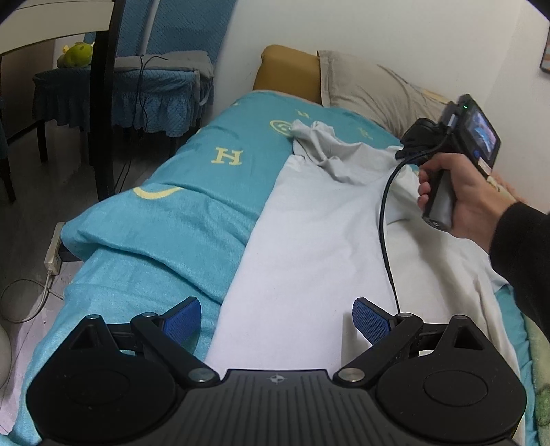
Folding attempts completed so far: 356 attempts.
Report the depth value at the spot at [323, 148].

about 39.0 cm

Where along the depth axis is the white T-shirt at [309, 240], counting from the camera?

about 22.8 cm

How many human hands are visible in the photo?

One hand

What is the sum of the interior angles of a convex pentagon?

The interior angles of a convex pentagon sum to 540 degrees.

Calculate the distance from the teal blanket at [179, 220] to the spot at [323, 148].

about 27.3 cm

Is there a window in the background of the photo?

Yes, there is a window in the background.

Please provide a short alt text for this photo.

A pale garment lies on a teal patterned cover while a person holds a dark device with a cable nearby.

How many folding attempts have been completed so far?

356 attempts

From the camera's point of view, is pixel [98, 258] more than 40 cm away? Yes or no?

no

